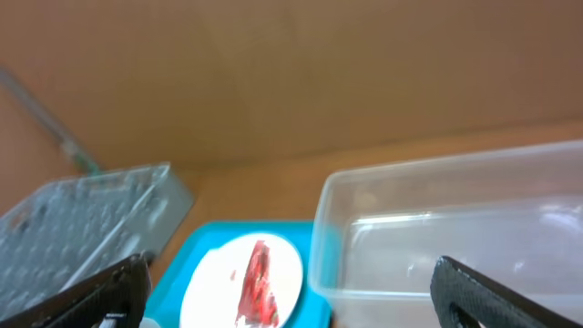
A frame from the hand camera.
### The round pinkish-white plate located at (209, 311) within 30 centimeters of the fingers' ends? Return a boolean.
false

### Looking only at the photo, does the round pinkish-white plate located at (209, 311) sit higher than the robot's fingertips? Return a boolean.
false

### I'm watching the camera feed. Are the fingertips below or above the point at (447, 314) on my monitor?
above

